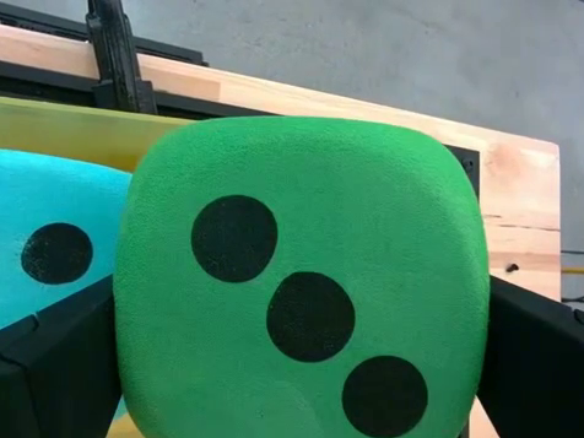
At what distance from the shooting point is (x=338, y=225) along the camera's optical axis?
7.8cm

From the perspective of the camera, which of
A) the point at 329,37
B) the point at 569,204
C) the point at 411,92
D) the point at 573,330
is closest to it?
the point at 573,330

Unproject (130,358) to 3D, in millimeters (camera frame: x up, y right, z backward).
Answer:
(-28, -32, -78)

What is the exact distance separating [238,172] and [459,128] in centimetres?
24.6

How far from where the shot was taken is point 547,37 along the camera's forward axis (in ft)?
5.530

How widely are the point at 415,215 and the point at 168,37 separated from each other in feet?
3.704

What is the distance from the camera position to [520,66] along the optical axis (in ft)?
5.274

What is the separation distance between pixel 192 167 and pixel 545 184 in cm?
31.8

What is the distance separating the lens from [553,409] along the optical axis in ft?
0.239

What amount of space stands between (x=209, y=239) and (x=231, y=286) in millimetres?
10

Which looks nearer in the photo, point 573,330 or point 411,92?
point 573,330

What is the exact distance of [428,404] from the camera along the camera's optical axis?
8.2cm

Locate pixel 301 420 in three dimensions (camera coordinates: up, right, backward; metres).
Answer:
(-0.040, 0.002, -0.081)

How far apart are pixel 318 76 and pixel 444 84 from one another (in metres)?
0.504

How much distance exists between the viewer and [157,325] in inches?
3.03

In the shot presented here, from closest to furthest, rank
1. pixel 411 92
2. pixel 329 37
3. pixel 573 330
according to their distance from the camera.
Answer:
pixel 573 330
pixel 329 37
pixel 411 92

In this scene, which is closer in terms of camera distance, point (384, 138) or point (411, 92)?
point (384, 138)

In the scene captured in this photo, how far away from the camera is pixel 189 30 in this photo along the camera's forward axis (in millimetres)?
1062

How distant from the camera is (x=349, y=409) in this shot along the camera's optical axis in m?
0.081

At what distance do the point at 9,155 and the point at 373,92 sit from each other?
1.305m

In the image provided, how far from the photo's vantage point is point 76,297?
0.080 metres

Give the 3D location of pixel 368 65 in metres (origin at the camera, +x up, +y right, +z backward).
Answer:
(0.494, 0.244, -1.304)
